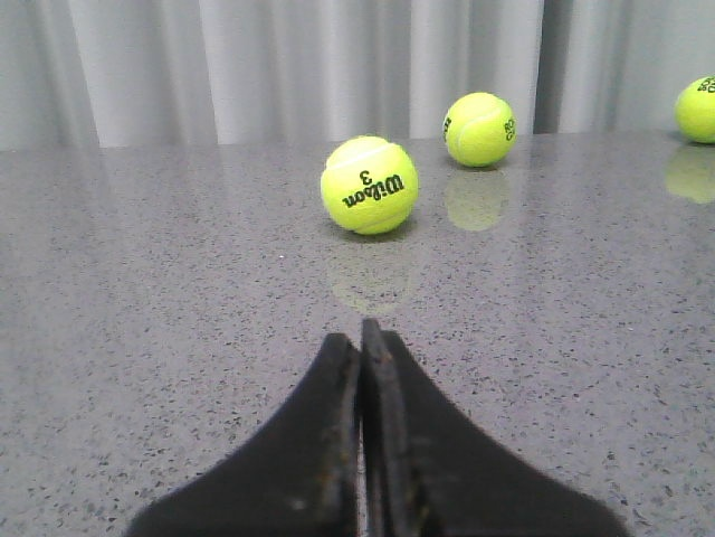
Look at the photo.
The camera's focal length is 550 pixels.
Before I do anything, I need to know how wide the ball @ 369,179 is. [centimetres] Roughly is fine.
Best guess: 7 centimetres.
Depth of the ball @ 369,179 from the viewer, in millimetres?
Maybe 353 millimetres.
